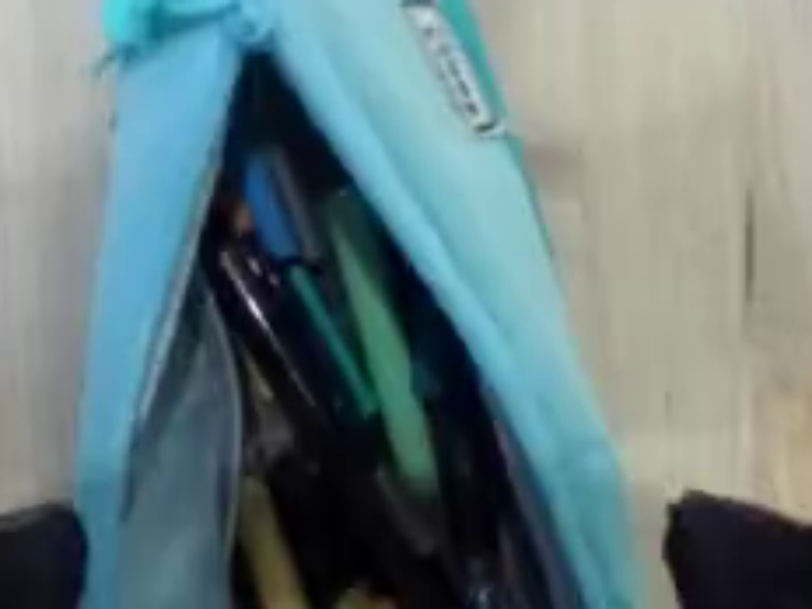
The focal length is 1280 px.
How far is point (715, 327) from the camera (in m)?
0.335
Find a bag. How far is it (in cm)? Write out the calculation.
Pixel: (288, 26)
Endpoints: (85, 384), (575, 362)
Size in the image = √((575 - 85)² + (384 - 362)²) = 490 px
Actual size ≈ 9.2 cm
Depth = focal length × actual size / size in the image = 1280 × 9.2 / 490 = 24.0 cm
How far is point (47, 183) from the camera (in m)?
0.316
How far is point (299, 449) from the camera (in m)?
0.293
